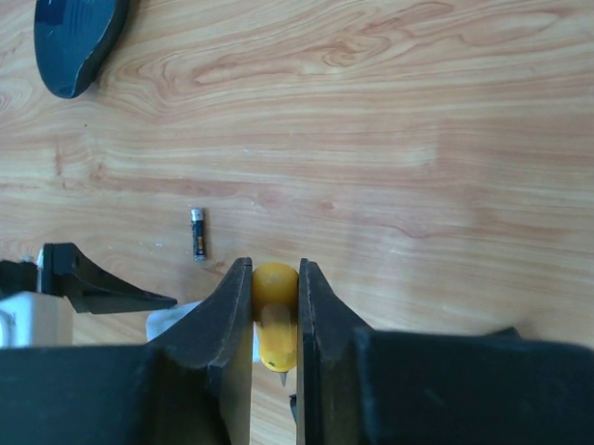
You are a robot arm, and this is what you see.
Q1. Camera distance of the spot at 438,196?
A) 236 millimeters
B) 160 millimeters
C) 347 millimeters
A1. A)

Q2. Camera distance of the spot at 89,236?
A) 436 millimeters
B) 201 millimeters
C) 43 millimeters
D) 93 millimeters
A2. A)

Q3. Camera distance of the spot at 119,382?
A) 32 millimeters
B) 22 millimeters
A3. A)

Q4. Camera distance of the spot at 135,133?
A) 737 millimeters
B) 206 millimeters
C) 109 millimeters
D) 390 millimeters
A4. D)

